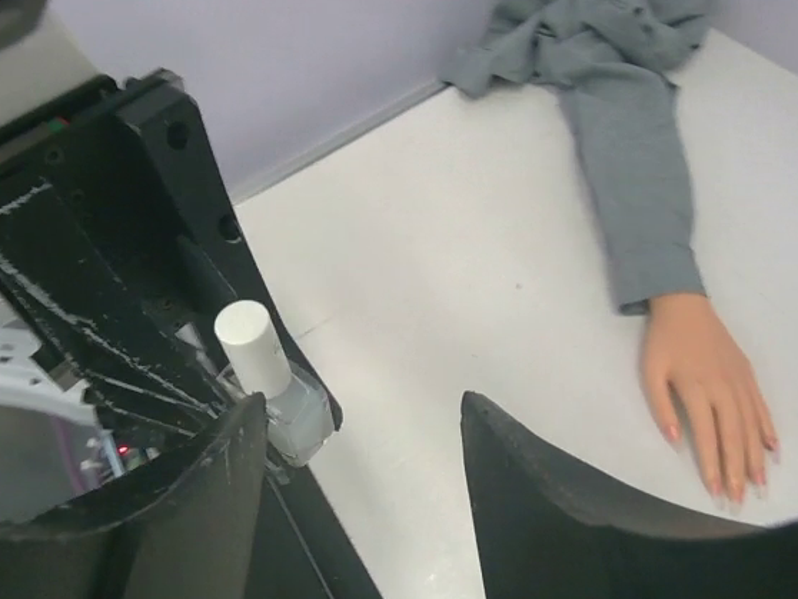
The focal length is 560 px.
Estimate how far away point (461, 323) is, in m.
0.557
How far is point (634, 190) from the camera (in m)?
0.542
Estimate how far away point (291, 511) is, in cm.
49.8
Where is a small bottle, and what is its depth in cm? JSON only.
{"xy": [260, 368], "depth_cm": 15.8}
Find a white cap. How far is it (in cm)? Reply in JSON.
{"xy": [245, 332], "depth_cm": 15.1}
